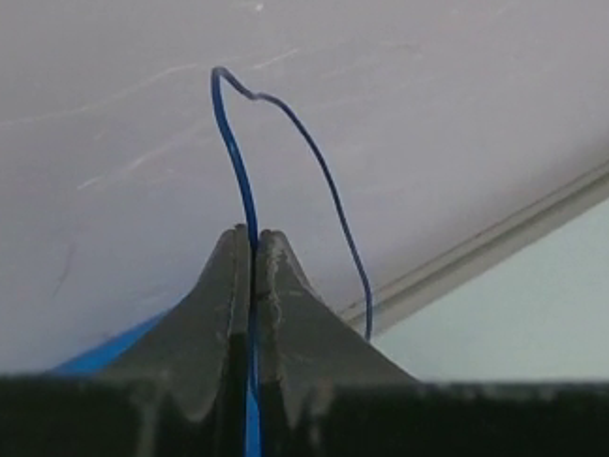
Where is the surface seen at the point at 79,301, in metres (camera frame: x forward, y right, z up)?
(0.417, -0.128, -0.041)

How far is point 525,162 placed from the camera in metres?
0.650

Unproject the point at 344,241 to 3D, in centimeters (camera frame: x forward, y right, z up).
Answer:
(55.8, 3.0, -0.9)

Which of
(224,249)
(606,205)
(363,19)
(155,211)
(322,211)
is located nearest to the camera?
(224,249)

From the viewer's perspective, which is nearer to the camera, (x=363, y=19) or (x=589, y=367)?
(x=363, y=19)

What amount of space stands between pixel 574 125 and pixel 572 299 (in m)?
0.152

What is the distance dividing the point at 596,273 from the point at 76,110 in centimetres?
52.5

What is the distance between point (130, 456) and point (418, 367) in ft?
1.945

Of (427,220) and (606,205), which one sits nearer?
(427,220)

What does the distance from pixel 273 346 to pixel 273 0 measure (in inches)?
10.16

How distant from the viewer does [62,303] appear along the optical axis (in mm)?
410

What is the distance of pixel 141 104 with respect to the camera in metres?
0.322

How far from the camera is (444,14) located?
404mm

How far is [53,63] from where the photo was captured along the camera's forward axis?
0.275 m

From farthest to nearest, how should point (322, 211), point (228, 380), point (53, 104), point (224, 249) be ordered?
point (322, 211) → point (53, 104) → point (224, 249) → point (228, 380)

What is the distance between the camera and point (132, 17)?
28.0cm

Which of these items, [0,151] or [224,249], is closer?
[224,249]

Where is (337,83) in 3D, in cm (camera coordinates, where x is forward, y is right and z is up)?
(39.6, 1.8, 7.9)

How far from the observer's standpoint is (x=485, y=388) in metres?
0.035

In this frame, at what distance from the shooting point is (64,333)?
0.436m

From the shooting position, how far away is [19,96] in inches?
10.95

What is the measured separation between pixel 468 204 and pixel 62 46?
446 mm

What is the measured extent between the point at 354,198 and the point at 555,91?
190 mm
